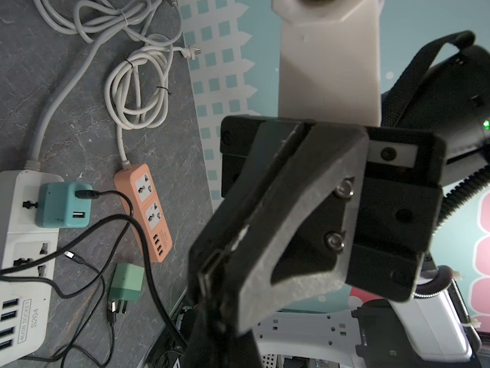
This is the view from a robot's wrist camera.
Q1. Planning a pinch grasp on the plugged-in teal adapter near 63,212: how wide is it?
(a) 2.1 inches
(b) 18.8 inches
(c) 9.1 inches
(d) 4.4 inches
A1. (a)

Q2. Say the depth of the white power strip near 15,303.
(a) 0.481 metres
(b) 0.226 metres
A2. (b)

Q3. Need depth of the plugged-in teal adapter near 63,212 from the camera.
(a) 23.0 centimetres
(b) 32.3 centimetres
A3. (a)

